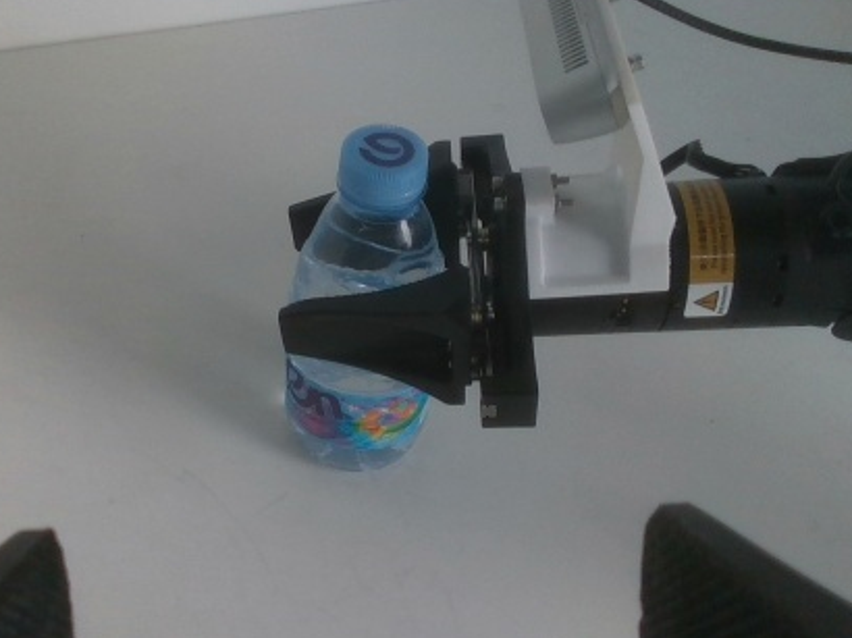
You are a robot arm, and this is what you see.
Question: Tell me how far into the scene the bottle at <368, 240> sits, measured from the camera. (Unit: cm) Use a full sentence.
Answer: The bottle at <368, 240> appears at a camera distance of 32.8 centimeters.

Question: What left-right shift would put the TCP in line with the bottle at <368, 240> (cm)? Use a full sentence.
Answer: The side offset from the fingertips to the bottle at <368, 240> works out to 0.8 centimeters to the right.

